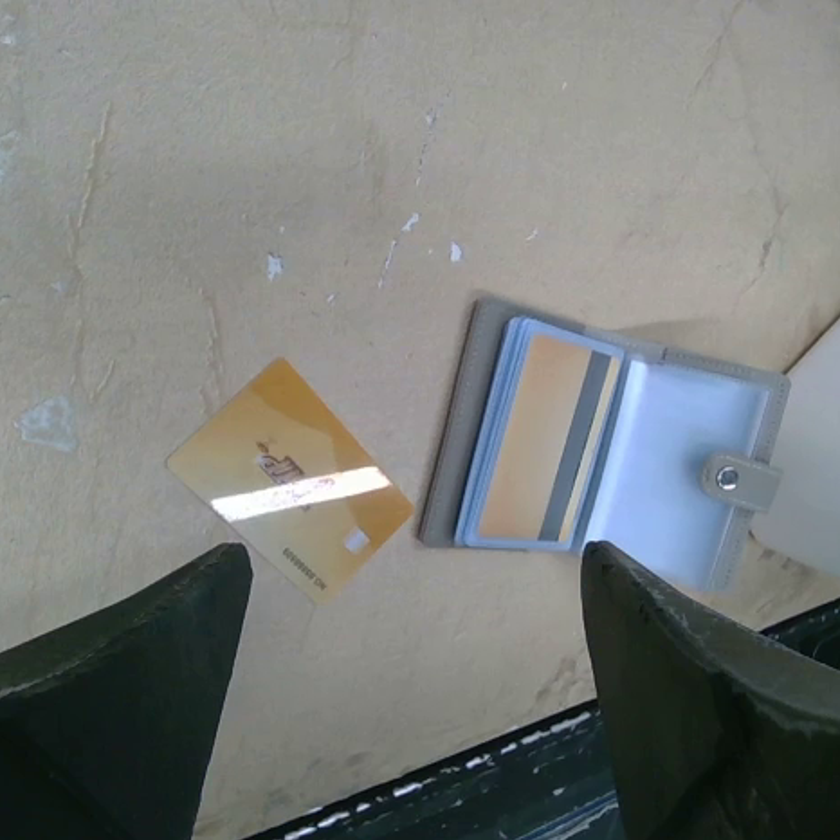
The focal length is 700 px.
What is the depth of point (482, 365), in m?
0.279
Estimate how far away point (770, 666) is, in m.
0.081
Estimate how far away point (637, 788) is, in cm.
10.6
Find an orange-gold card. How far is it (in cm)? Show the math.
Location: (276, 467)
Edges: (242, 536), (346, 431)
Apparent size = sqrt((346 - 242)^2 + (536 - 431)^2) = 148 px
True size ≈ 5.3 cm
Depth = focal length * true size / apparent size = 700 * 5.3 / 148 = 25.1 cm
